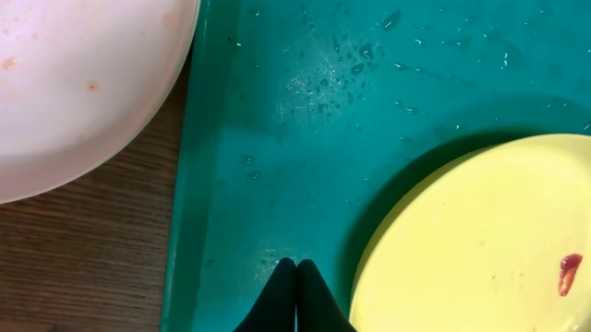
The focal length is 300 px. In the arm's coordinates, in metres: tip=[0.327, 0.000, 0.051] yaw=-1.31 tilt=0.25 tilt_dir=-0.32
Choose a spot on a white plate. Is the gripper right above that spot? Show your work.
White plate: at (84, 84)
Where the gripper would land: (280, 206)
Error right in the picture ~ -0.080 m
Error up in the picture ~ 0.058 m
Picture right, in the arm's axes = (cos(yaw), sin(yaw)) = (cos(-1.31), sin(-1.31)) = (0.258, -0.966)
Picture up, in the arm's axes = (-sin(yaw), cos(yaw)) = (0.966, 0.258)
Move = error right * picture right + error up * picture up = -0.080 * (0.258, -0.966) + 0.058 * (0.966, 0.258) = (0.035, 0.092) m
Goal = tip + move = (0.327, 0.000) + (0.035, 0.092) = (0.362, 0.092) m
Length of the move = sqrt(0.035**2 + 0.092**2) = 0.098 m
Lined up (within 0.02 m)? 0.098 >= 0.02, so no
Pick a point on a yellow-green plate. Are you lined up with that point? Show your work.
Yellow-green plate: at (480, 241)
Where the gripper would land: (280, 206)
Error right in the picture ~ 0.112 m
Error up in the picture ~ -0.024 m
Picture right, in the arm's axes = (cos(yaw), sin(yaw)) = (cos(-1.31), sin(-1.31)) = (0.258, -0.966)
Picture up, in the arm's axes = (-sin(yaw), cos(yaw)) = (0.966, 0.258)
Move = error right * picture right + error up * picture up = 0.112 * (0.258, -0.966) + (-0.024) * (0.966, 0.258) = (0.006, -0.114) m
Goal = tip + move = (0.327, 0.000) + (0.006, -0.114) = (0.333, -0.114) m
Length of the move = sqrt(0.006**2 + (-0.114)**2) = 0.114 m
Lined up (within 0.02 m)? 0.114 >= 0.02, so no
